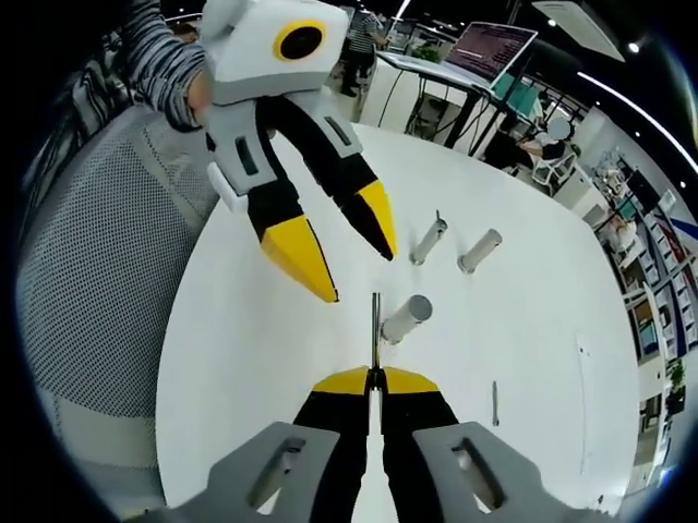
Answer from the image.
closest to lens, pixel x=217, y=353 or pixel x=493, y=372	Pixel x=217, y=353
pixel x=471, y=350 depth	0.21 m
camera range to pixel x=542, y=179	1.73 m
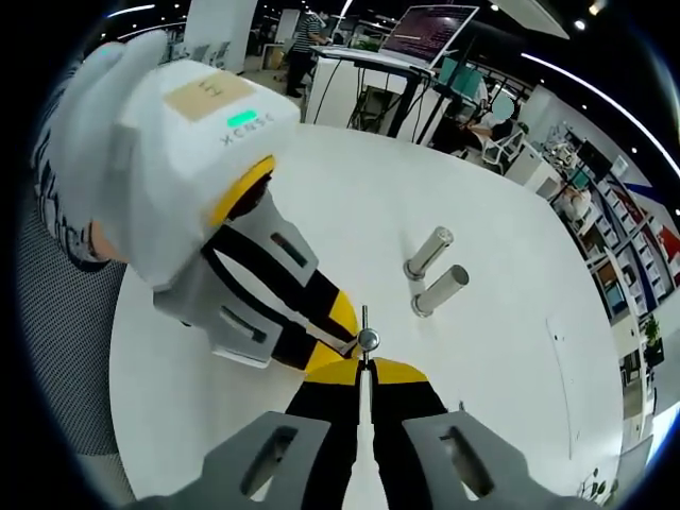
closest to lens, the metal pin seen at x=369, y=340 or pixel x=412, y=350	The metal pin seen at x=369, y=340
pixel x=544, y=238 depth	0.43 m
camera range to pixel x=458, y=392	0.17 m
